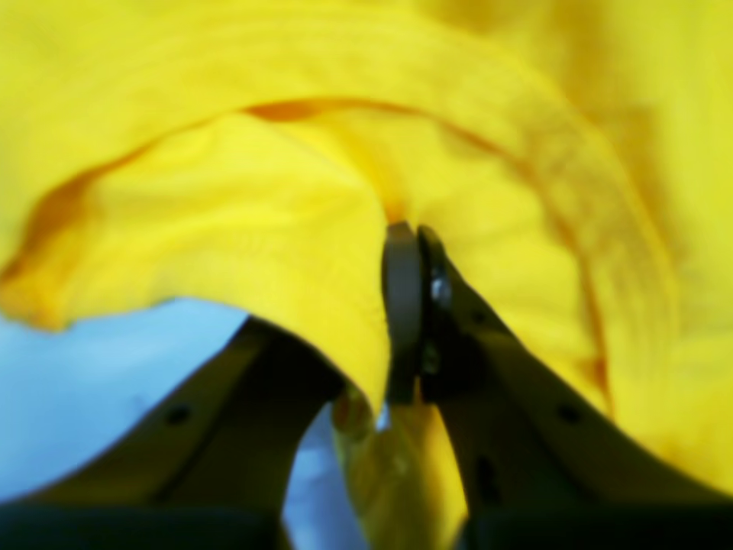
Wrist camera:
Judging by eye, pixel (11, 451) is 0.16 m from the camera.
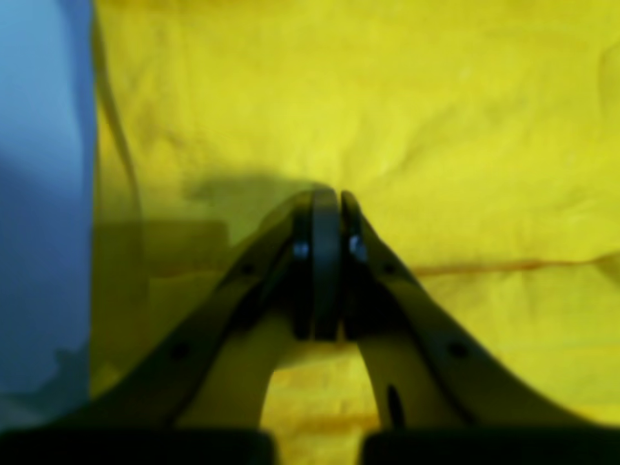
Judging by eye, pixel (564, 296) is 0.13 m from the camera.
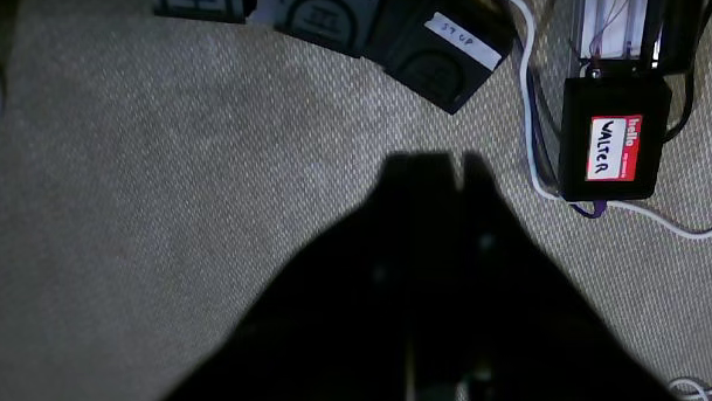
Judging by eye, pixel (560, 168) is 0.64 m from the camera.
